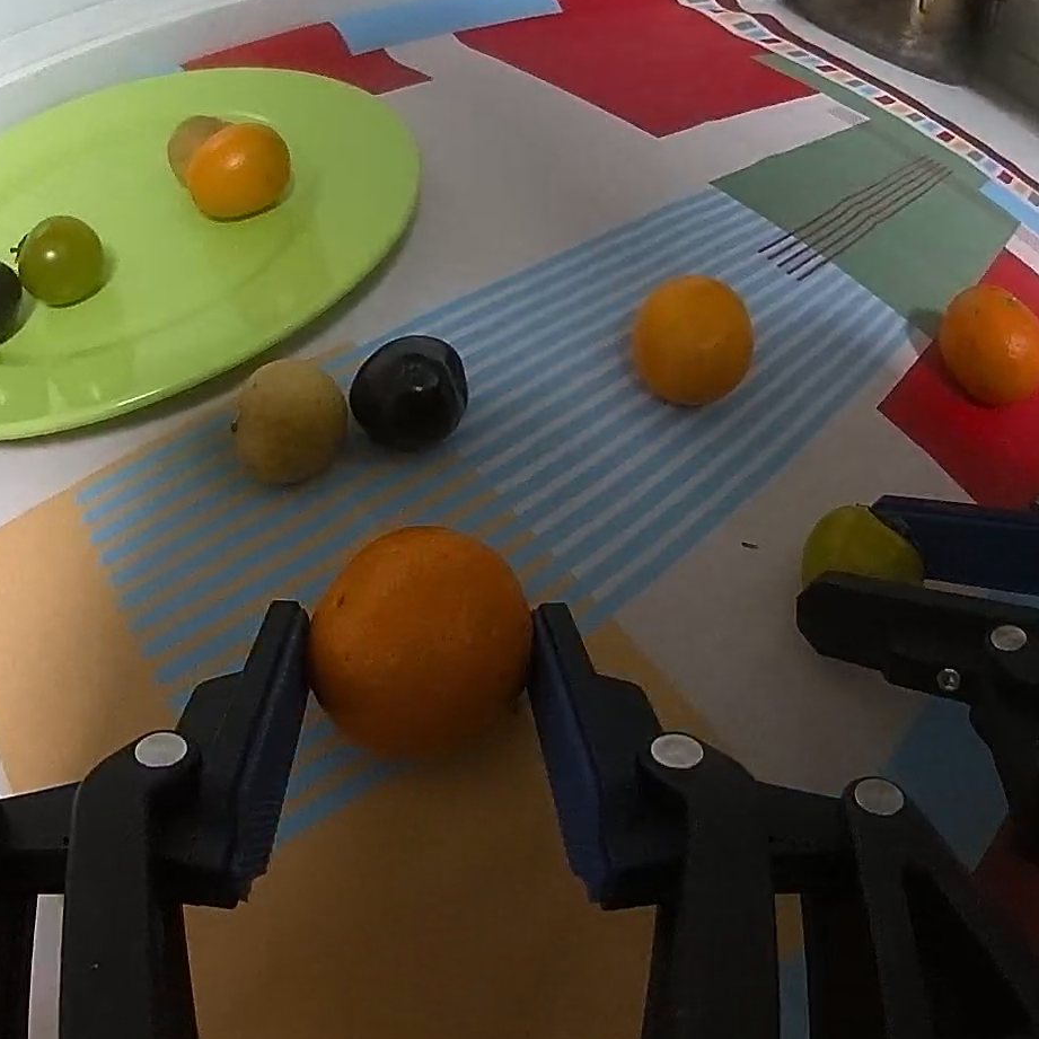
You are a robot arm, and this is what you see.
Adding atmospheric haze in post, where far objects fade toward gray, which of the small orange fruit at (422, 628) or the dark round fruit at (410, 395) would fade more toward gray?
the dark round fruit
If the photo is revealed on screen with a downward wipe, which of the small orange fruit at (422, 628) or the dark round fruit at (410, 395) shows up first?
the dark round fruit
